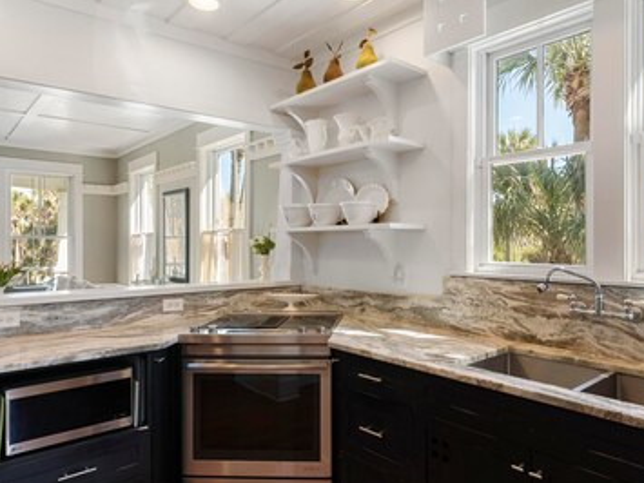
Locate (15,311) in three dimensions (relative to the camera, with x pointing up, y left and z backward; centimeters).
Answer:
(-34, 150, -269)

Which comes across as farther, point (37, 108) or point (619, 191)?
point (37, 108)

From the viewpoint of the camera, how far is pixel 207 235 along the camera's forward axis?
501 centimetres

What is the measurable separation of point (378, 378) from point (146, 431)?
1132 mm

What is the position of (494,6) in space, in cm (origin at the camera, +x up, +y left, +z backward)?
(116, -86, -234)

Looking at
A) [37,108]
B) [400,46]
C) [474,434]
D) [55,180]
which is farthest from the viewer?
[55,180]

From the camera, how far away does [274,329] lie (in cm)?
259

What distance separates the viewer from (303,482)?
99.4 inches

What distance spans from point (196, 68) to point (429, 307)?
6.91 feet

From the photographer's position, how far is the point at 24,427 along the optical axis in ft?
7.12

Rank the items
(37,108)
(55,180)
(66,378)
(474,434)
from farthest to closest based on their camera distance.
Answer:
(55,180) → (37,108) → (66,378) → (474,434)

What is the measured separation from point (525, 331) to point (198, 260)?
3.67 m

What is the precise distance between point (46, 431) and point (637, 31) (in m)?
2.94

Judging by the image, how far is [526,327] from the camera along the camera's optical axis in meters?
2.20

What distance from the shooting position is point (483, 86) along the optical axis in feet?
8.35

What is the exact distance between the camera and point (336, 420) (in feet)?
7.88

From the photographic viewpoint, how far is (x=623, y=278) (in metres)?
1.89

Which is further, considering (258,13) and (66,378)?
(258,13)

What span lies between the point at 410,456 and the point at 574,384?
718mm

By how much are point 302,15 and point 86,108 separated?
2.66m

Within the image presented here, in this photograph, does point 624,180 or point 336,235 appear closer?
point 624,180

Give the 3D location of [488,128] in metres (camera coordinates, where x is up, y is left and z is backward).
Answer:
(0.60, -0.89, -2.54)

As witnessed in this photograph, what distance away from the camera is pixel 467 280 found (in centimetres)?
247
